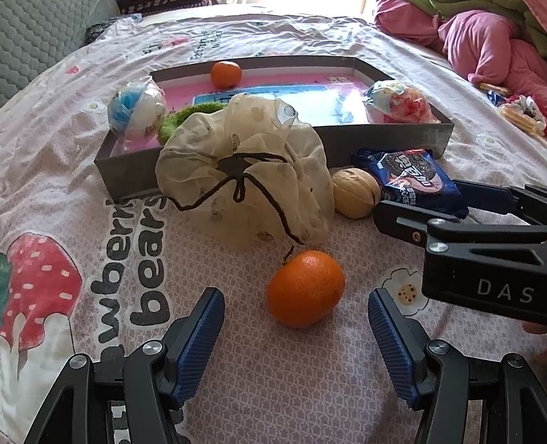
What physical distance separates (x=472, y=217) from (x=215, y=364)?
0.199 m

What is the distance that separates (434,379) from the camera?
6.0 centimetres

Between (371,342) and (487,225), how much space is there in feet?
0.249

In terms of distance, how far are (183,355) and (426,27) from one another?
1050 mm

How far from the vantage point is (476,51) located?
1.486 feet

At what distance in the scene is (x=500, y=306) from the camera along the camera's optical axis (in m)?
0.064

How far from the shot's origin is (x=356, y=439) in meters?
0.085

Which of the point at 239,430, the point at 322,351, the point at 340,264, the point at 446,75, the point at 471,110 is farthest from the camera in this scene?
the point at 446,75

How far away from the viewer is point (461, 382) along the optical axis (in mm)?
52

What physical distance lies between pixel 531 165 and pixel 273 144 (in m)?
0.349

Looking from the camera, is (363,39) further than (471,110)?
Yes

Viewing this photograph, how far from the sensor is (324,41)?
519mm

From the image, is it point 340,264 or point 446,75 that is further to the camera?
point 446,75

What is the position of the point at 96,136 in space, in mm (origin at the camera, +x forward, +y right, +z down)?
(243, -193, -91)

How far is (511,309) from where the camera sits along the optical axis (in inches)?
2.41

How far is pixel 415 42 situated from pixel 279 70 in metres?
0.719

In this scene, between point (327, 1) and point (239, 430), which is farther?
point (327, 1)

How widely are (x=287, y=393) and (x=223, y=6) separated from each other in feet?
5.452

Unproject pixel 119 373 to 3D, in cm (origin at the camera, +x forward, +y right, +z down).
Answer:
(6.7, -4.9, 4.7)

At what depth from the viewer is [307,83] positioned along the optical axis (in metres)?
0.328

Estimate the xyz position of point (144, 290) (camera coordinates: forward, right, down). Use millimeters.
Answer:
(134, -70, 37)

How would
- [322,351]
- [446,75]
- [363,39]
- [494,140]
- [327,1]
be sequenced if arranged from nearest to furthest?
[322,351]
[494,140]
[446,75]
[363,39]
[327,1]

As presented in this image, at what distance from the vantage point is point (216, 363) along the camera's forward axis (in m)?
0.112
